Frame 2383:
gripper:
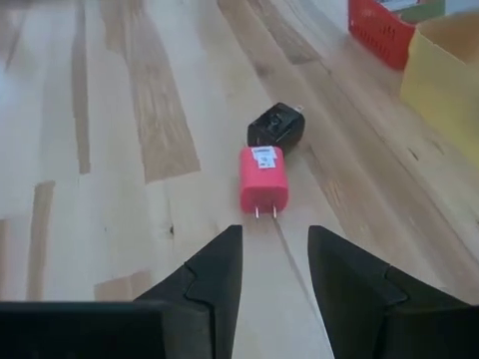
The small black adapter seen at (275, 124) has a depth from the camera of 26.1 centimeters.
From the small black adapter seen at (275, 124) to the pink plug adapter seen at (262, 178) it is 5.8 centimeters.
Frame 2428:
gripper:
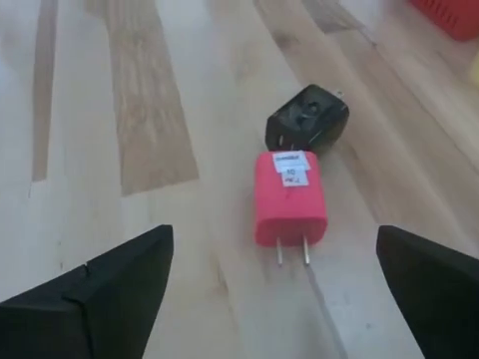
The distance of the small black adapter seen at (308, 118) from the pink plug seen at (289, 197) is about 5.4 centimeters.
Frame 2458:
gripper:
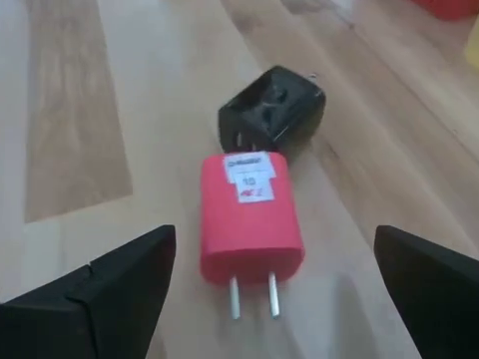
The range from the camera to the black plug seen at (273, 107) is 13.4 centimeters.
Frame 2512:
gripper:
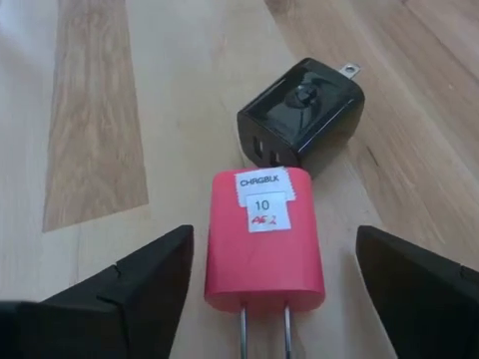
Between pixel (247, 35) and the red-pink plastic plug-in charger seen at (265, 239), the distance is 14.3 centimeters.
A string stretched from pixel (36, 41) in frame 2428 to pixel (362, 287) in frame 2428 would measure 31.2 centimeters.
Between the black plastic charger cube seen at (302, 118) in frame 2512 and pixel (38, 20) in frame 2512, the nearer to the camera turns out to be the black plastic charger cube seen at (302, 118) in frame 2512.
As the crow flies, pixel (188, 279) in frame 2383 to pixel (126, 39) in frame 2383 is 40.5 centimeters.
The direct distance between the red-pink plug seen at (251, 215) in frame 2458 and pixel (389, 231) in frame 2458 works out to 4.3 centimeters.
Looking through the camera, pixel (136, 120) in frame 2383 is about 31.2 centimeters away.
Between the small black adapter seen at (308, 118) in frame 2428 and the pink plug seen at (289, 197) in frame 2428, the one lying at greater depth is the small black adapter.
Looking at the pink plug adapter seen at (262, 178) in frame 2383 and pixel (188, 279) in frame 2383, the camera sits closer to pixel (188, 279) in frame 2383.
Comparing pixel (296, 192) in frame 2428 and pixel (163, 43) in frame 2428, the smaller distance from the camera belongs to pixel (296, 192) in frame 2428.
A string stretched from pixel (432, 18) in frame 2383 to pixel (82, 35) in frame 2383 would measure 39.5 centimeters.
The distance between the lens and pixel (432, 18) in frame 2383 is 30.3 centimeters.
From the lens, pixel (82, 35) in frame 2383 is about 40.6 centimeters away.
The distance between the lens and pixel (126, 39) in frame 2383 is 40.0 centimeters.
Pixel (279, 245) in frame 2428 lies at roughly 16.6 centimeters from the camera.
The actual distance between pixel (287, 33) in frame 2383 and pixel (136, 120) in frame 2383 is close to 22.2 centimeters.
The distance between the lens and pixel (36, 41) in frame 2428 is 27.5 centimeters.
